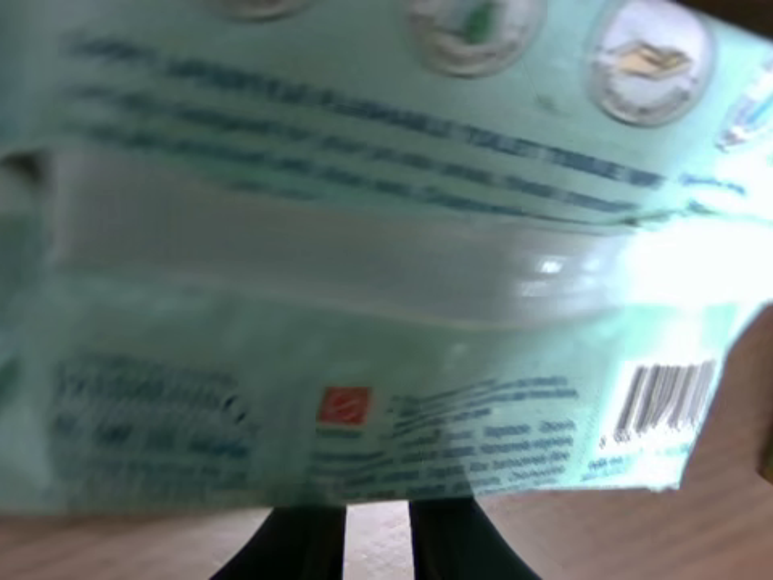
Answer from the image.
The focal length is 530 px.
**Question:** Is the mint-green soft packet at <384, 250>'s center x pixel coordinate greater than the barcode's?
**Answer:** No

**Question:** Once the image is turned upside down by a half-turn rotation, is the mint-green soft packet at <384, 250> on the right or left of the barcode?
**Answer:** Right

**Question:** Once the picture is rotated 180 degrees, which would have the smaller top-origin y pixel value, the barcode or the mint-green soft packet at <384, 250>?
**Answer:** The barcode

